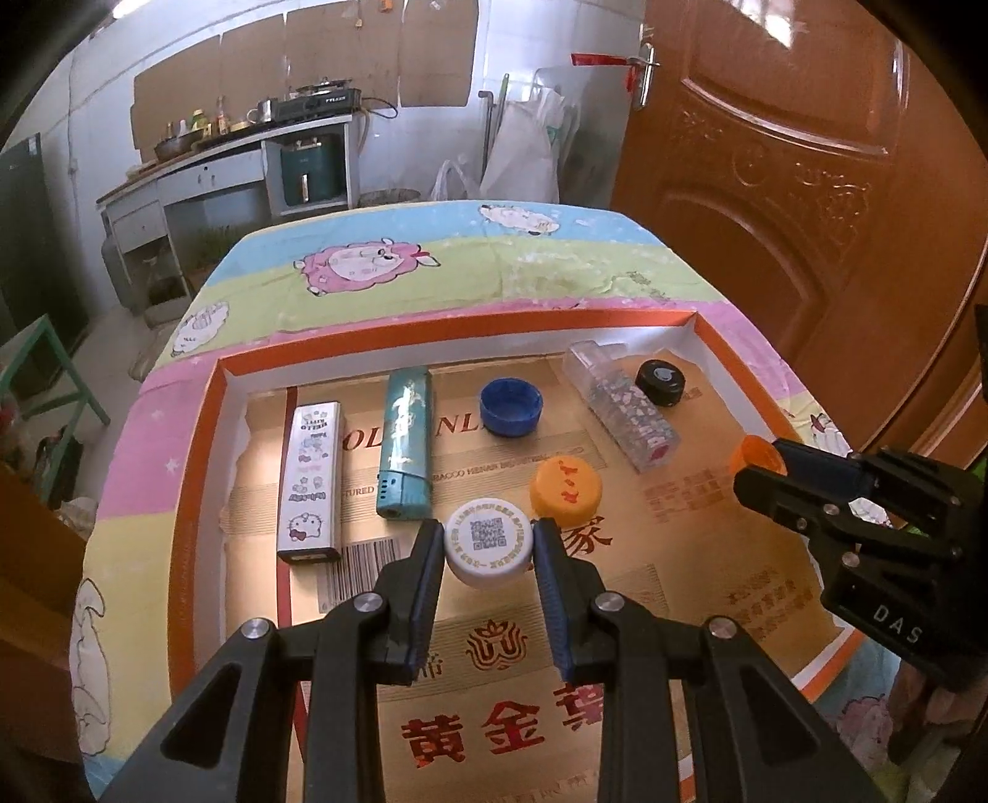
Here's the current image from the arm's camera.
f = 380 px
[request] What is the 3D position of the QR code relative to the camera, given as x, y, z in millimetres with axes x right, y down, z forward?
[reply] 0, 33, 119
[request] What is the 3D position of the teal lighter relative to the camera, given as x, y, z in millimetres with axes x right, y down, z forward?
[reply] -36, 6, 158
